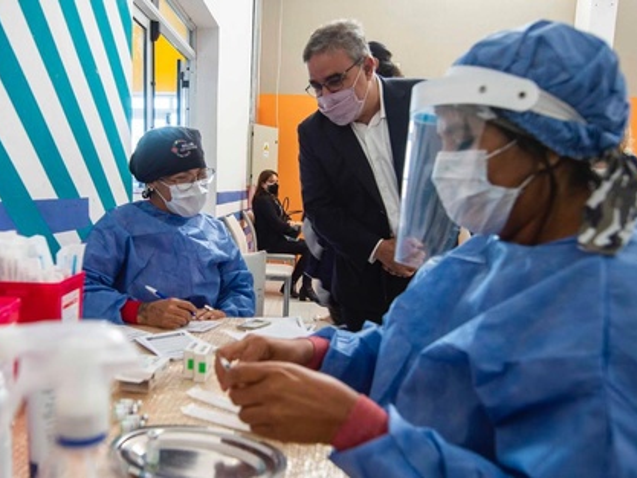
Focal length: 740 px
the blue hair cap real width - 207 millimetres.
